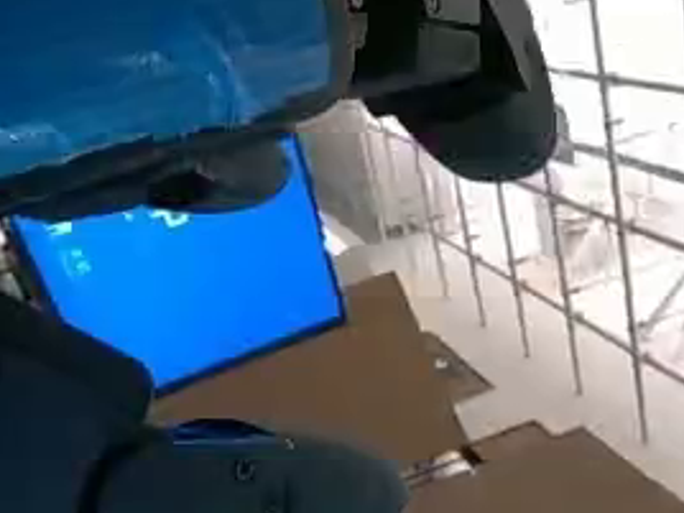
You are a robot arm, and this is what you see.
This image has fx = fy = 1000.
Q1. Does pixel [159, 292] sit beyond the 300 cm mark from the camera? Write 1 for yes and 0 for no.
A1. 0

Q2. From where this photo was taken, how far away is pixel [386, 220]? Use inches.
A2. 204.8 in.

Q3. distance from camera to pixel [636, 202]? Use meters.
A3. 4.196 m.

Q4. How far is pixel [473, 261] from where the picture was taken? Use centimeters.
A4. 493.4 cm.

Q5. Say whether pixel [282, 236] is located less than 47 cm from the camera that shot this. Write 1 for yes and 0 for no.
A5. 0

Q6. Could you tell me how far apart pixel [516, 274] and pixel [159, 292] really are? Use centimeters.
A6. 384.9 cm.

